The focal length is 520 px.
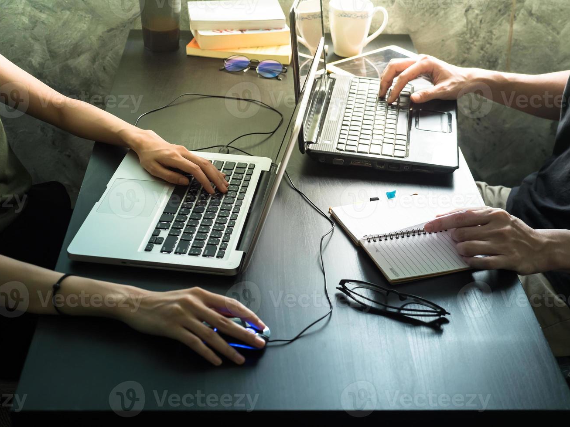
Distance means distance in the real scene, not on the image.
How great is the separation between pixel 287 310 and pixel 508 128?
1346 millimetres

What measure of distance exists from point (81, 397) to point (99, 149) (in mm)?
582

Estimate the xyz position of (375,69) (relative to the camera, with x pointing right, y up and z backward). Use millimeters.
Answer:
(238, 380, -1372)

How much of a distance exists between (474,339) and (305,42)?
65cm

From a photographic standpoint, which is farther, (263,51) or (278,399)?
(263,51)

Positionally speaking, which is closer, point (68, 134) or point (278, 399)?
point (278, 399)

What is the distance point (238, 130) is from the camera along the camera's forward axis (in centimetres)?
115

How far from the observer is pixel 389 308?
762 millimetres

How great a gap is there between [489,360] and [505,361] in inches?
0.8

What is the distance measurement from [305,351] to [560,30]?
4.59 feet

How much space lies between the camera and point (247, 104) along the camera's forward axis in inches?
49.0

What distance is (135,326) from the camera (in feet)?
2.31

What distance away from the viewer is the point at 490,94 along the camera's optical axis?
1.32 m

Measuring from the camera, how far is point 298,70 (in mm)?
943

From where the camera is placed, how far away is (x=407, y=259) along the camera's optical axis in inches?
32.8

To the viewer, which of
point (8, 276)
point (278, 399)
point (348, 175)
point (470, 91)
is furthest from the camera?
point (470, 91)

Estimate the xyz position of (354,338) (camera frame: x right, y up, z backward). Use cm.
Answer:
(10, -17, -72)

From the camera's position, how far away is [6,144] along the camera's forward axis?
111 cm

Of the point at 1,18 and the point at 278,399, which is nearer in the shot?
the point at 278,399

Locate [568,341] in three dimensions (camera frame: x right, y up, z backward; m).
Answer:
(0.54, -0.25, -1.01)

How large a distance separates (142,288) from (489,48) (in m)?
1.37

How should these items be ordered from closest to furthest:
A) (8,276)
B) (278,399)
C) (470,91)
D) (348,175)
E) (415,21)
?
(278,399)
(8,276)
(348,175)
(470,91)
(415,21)

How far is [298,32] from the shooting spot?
3.13 ft
